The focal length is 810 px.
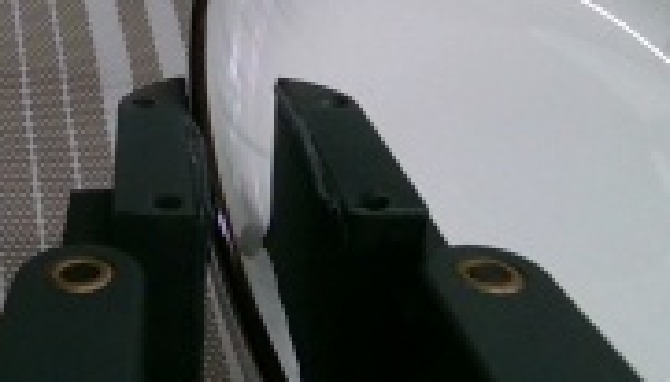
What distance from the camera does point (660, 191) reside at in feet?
0.66

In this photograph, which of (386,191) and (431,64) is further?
(431,64)

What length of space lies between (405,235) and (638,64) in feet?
0.50

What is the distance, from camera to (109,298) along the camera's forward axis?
0.07 metres

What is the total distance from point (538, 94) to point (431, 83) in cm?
3.0

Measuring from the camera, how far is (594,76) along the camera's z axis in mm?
205

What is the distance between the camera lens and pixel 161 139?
88mm

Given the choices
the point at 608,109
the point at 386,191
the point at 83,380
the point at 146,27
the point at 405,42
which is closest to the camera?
the point at 83,380

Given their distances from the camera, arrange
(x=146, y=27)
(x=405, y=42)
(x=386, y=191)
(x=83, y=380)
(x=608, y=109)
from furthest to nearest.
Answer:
(x=146, y=27) > (x=608, y=109) > (x=405, y=42) > (x=386, y=191) > (x=83, y=380)

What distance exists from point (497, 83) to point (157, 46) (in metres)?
0.13

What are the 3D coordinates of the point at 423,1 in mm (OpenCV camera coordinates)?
(20, -43, 187)

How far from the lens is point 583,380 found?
0.208ft

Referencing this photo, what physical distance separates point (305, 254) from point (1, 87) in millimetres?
176

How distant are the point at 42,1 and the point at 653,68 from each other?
17.9 cm

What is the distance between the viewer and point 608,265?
0.614 feet

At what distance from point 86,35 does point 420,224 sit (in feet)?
0.68

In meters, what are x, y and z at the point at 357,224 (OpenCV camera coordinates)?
(0.002, 0.003, 0.076)

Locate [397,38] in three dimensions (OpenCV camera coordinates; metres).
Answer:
(0.013, -0.033, 0.180)

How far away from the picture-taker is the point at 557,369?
0.06 meters

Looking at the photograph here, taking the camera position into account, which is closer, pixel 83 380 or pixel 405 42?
pixel 83 380

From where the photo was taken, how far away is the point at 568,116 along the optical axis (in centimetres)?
19.8

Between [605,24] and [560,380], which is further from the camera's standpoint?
[605,24]

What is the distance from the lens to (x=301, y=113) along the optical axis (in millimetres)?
92
